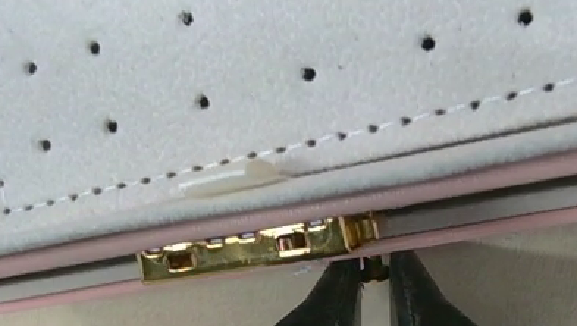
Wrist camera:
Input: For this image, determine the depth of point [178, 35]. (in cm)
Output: 9.3 centimetres
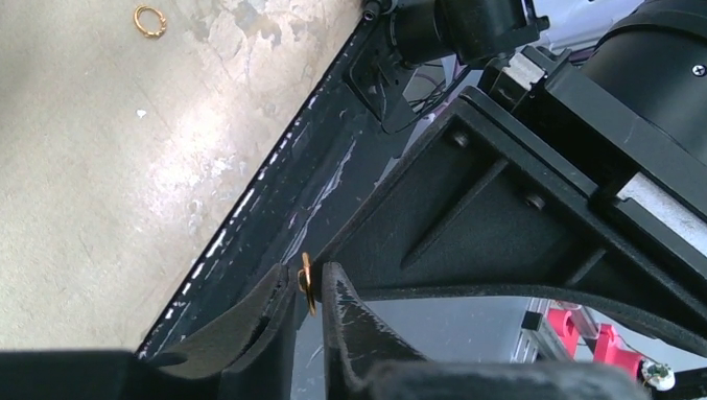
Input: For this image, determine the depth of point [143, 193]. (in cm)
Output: 29.9 centimetres
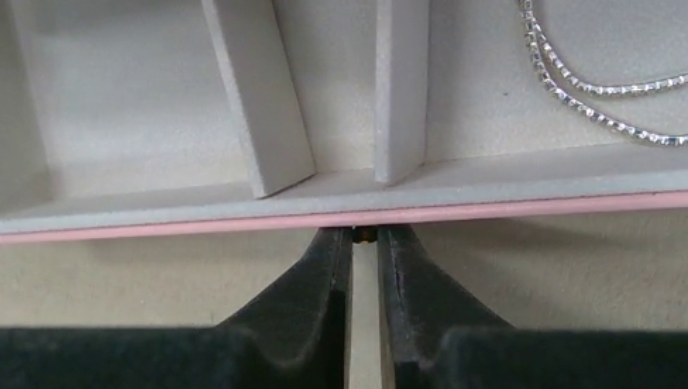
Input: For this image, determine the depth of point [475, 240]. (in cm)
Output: 14.8 centimetres
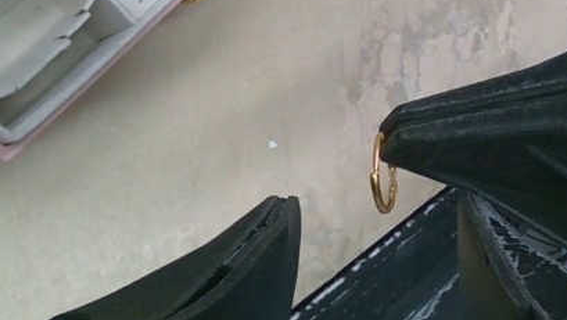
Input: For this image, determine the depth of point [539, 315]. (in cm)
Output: 7.1 centimetres
